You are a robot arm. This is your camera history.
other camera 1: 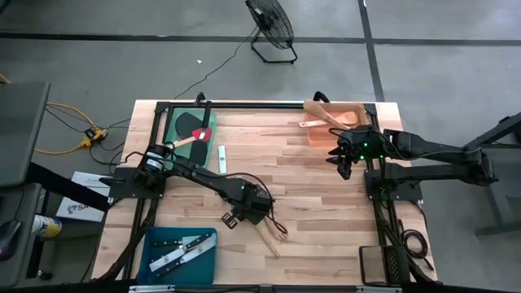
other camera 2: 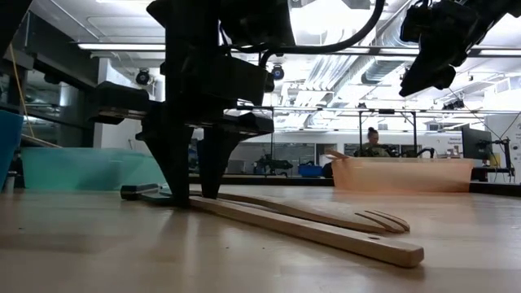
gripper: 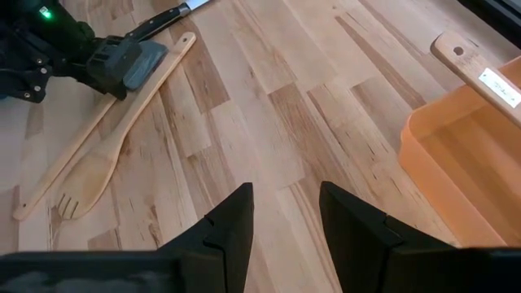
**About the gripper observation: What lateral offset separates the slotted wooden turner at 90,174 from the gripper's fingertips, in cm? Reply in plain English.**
The TCP must translate sideways to align with the slotted wooden turner at 90,174, by 23.1 cm left.

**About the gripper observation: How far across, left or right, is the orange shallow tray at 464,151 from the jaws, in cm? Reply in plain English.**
The side-to-side move that centers the gripper on the orange shallow tray at 464,151 is 18.9 cm right.

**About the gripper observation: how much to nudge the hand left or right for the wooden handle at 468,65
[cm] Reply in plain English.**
Lining my fingers up with the wooden handle at 468,65 takes a sideways move of 15.3 cm right.

